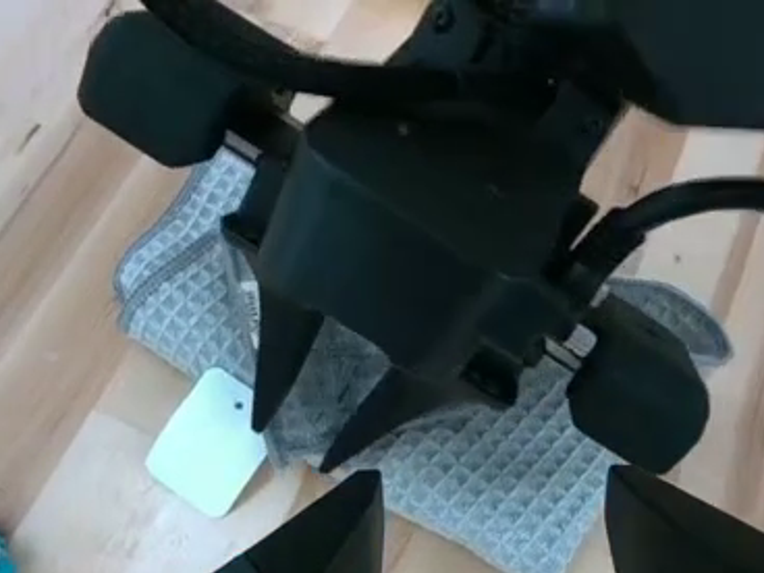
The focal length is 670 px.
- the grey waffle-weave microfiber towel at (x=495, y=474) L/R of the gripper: right
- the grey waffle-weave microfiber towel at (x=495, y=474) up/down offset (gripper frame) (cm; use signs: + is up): -6
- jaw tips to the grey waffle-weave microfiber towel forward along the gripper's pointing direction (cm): 12
